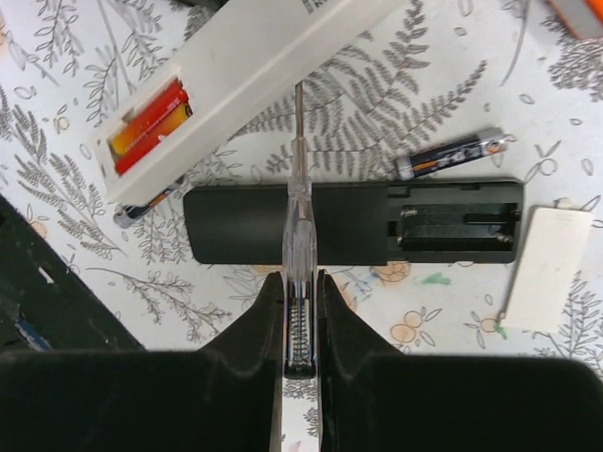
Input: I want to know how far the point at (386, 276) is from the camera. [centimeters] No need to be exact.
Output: Depth: 19 cm.
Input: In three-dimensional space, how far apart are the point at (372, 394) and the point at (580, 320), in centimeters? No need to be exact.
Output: roughly 20 cm
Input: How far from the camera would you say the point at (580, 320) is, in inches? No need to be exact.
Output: Roughly 7 in from the viewpoint.
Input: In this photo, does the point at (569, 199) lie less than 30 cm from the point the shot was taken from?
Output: yes
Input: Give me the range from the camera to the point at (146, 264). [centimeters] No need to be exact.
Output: Roughly 22 cm.
